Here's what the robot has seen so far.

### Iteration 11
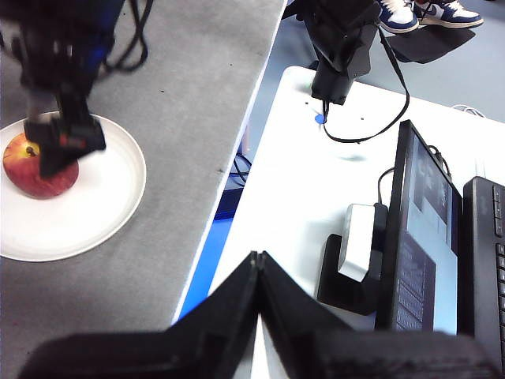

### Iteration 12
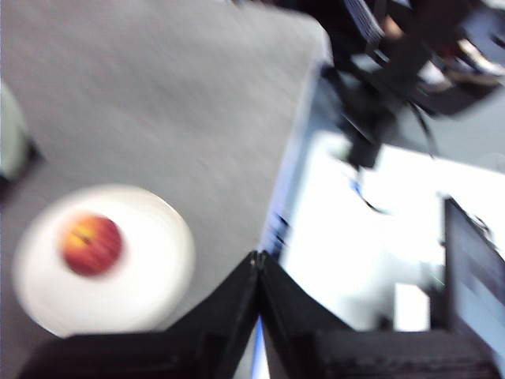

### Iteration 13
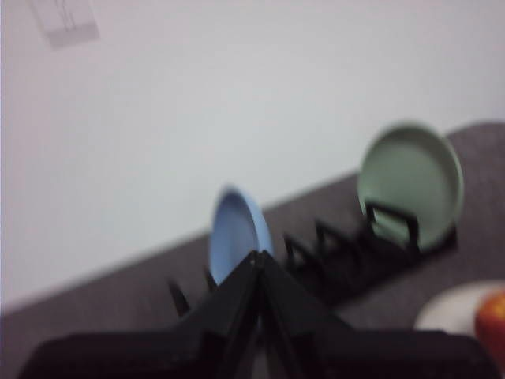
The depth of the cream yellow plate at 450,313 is 40.9 cm.
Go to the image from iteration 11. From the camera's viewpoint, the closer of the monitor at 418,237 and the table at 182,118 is the monitor.
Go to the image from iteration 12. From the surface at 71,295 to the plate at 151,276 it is 9.3 cm.
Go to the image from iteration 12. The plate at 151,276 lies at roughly 45.2 cm from the camera.
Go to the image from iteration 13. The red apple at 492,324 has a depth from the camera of 34.2 cm.
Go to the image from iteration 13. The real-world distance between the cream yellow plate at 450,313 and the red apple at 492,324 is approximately 6.9 cm.
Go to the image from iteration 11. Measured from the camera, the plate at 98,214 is 42.6 cm away.
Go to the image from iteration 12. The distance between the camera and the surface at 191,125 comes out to 62.6 cm.
